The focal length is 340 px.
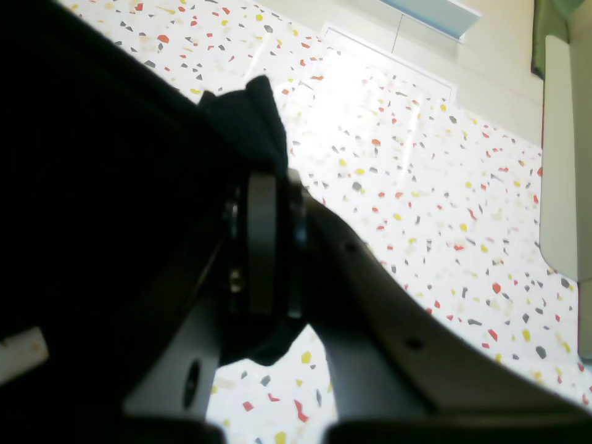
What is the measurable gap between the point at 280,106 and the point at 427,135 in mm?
217

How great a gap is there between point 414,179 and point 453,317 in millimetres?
175

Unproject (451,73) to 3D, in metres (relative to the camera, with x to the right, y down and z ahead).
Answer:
(0.251, -0.242, 0.567)

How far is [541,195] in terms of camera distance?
519 millimetres

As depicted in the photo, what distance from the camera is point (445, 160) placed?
485 mm

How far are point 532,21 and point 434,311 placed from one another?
69.1 cm

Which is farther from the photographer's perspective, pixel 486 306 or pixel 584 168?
pixel 584 168

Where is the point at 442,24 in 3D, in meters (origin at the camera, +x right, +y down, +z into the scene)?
(0.253, -0.344, 0.604)

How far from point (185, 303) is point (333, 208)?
338mm

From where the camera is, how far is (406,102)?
50.5 centimetres

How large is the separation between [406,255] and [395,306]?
35.4 centimetres

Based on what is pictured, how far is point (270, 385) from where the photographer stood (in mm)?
302

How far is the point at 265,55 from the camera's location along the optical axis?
453mm

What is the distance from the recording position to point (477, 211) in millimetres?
466

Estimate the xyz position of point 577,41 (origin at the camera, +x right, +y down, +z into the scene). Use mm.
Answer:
(524, -338, 661)

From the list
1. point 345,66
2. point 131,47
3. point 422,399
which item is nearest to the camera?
point 422,399

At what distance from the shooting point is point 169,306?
64 millimetres

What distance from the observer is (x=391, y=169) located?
446mm

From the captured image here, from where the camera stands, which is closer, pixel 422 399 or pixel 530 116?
pixel 422 399

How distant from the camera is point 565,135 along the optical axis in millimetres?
590

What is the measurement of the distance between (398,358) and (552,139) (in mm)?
676

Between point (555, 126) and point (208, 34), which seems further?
point (555, 126)

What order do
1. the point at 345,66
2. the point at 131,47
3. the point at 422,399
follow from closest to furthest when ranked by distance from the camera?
the point at 422,399 → the point at 131,47 → the point at 345,66
